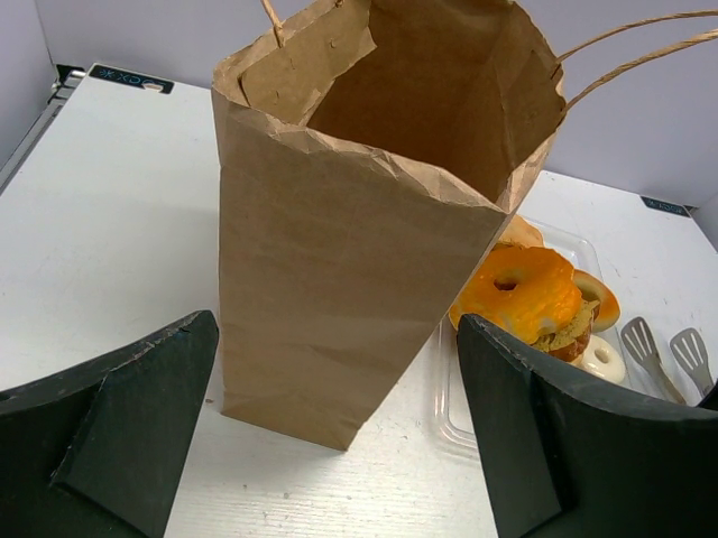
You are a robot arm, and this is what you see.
The picture puts the surface at x=503, y=113 at a depth of 0.327 m.
The surface at x=328, y=31 appears at a camera distance of 0.265 m.
The surface at x=63, y=474 appears at a camera distance of 0.074 m.
The real-world distance between the surface at x=328, y=31 and the surface at x=153, y=406 is approximately 0.241 m.
